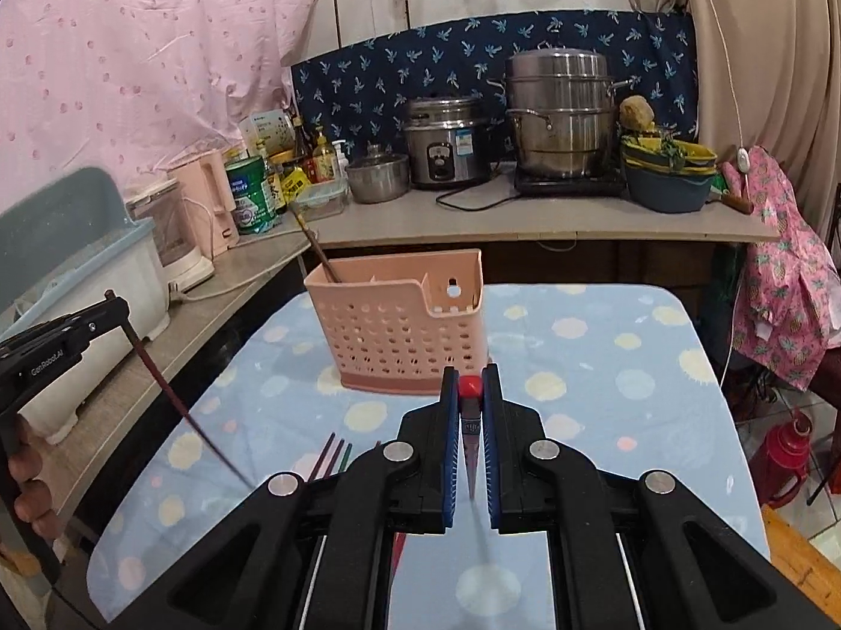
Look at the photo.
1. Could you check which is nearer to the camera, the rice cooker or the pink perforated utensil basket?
the pink perforated utensil basket
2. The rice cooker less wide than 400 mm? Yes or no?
yes
